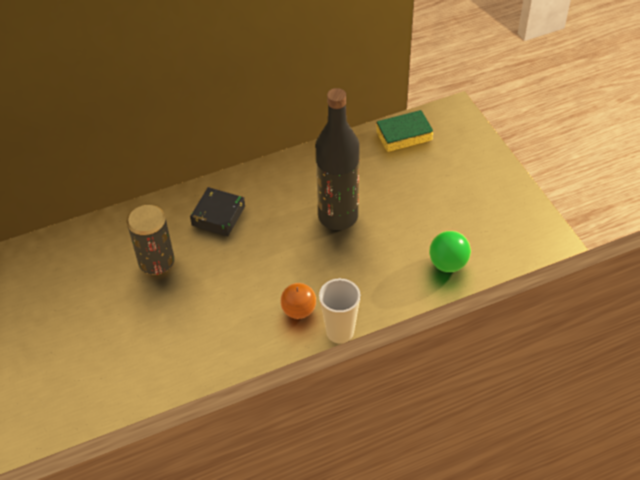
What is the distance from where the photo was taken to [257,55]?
2059mm

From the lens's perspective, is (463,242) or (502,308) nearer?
(502,308)

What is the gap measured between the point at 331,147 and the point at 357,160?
0.210ft

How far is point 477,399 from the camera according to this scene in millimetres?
1214

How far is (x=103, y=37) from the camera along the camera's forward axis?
1.867 meters

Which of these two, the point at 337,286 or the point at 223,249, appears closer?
the point at 337,286

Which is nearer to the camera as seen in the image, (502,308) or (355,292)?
(502,308)

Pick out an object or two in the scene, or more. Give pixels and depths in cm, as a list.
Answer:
- box [217,211]: 178.4 cm
- sponge [404,130]: 190.2 cm

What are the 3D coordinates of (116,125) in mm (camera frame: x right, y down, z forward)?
(-427, -240, 2041)

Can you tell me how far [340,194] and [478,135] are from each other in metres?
0.378

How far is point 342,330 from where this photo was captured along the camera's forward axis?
1595mm

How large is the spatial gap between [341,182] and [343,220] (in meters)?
0.104

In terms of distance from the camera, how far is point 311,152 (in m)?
1.911

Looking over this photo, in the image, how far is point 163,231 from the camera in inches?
65.32

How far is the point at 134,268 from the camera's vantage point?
1.742 meters

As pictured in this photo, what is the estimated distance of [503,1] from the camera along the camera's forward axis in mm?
3298

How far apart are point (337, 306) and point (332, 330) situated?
4.8 cm

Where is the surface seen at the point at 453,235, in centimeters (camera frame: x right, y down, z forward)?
(23.1, -0.8, 168.1)
